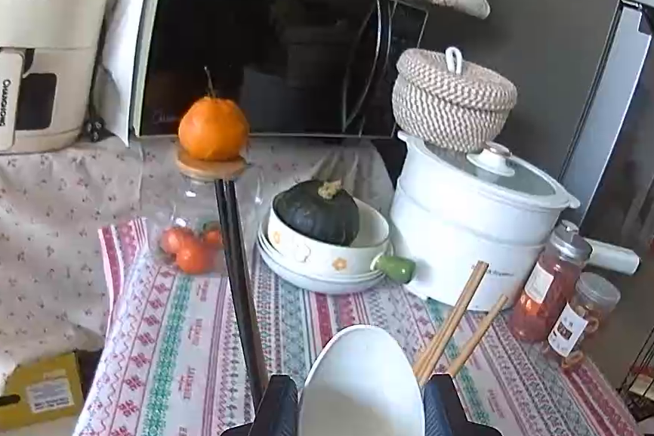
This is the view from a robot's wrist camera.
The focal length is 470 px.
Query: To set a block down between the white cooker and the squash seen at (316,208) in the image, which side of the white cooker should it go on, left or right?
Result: Left.
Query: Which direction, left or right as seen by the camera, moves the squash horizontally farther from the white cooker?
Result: Left.
